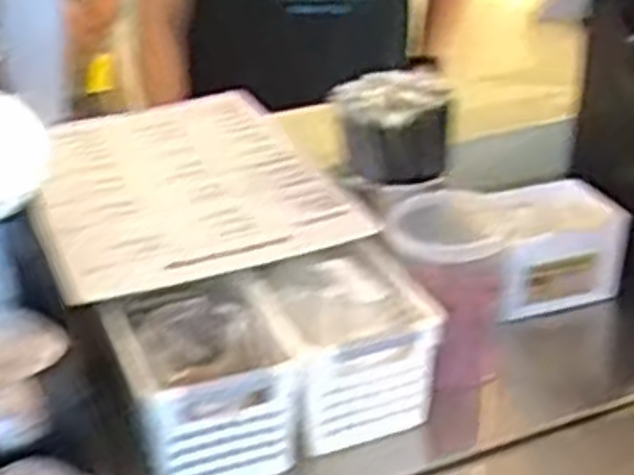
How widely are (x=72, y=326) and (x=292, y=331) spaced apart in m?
0.191

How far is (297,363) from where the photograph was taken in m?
0.830

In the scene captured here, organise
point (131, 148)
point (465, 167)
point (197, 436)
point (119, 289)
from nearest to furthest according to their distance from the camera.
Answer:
point (197, 436) < point (119, 289) < point (131, 148) < point (465, 167)

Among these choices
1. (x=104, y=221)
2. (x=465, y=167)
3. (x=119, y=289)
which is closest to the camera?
(x=119, y=289)

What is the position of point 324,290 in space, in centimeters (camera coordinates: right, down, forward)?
(0.7, 4.8, 89.5)

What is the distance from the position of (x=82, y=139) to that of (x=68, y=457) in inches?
19.69

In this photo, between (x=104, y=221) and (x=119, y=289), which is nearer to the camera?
(x=119, y=289)

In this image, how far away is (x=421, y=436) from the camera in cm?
94.7

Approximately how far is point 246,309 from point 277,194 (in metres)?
0.173

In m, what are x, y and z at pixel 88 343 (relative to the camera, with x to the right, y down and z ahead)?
(-0.181, 0.084, 0.805)

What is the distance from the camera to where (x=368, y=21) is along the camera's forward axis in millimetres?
1508

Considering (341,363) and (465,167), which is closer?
(341,363)

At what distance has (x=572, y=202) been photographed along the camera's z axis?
1164 millimetres

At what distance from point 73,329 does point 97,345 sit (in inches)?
1.13

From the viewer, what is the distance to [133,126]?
1183 mm

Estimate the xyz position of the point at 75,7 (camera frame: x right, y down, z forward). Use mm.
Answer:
(-517, -492, 2166)

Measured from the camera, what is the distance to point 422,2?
1688 mm

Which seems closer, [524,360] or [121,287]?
[121,287]

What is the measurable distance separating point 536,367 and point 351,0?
65.2 cm

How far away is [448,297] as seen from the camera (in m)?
0.996

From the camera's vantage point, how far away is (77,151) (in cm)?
114.6

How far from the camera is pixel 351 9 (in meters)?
1.486

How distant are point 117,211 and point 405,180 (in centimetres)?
29.7
